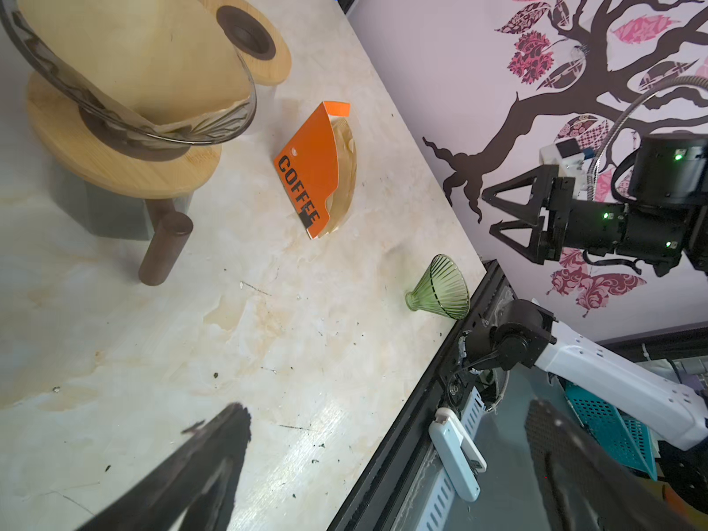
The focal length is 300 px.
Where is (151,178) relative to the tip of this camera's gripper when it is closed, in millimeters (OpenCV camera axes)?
(-141, -101, 111)

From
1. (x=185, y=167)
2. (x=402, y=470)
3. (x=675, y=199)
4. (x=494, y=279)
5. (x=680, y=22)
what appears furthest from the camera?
(x=494, y=279)

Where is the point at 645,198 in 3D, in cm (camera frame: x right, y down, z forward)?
(30.7, -6.6, 27.5)

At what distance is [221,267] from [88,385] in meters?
0.128

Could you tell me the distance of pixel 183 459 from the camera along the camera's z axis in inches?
2.94

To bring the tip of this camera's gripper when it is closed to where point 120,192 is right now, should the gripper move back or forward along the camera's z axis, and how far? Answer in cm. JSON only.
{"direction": "forward", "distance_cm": 10.6}

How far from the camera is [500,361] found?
44.1cm

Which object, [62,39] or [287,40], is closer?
[62,39]

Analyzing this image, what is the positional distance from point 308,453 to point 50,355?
0.717ft

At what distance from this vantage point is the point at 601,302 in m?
0.629

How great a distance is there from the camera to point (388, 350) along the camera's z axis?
42.3 cm

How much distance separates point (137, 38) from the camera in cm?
19.0

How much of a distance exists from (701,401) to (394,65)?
0.819 m

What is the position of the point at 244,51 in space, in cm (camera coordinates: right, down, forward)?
(-10.9, -20.4, 30.7)

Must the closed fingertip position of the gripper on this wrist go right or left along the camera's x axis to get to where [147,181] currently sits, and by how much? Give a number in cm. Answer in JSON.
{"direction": "left", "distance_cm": 14.2}

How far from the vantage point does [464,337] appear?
1.672 feet

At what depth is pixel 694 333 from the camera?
0.525m

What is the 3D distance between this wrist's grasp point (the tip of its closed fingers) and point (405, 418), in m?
0.347

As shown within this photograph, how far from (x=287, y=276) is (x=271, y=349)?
0.081 meters

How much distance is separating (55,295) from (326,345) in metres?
0.234

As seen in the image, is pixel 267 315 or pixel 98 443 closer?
pixel 98 443

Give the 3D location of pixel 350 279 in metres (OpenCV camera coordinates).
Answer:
(-0.003, 0.018, 0.423)

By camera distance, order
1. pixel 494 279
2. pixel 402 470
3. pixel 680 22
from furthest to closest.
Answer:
pixel 494 279, pixel 680 22, pixel 402 470

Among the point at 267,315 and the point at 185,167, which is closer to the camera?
the point at 185,167

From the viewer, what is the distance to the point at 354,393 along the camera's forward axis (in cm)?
36.8

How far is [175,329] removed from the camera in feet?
0.928

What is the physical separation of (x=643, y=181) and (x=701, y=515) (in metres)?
0.761
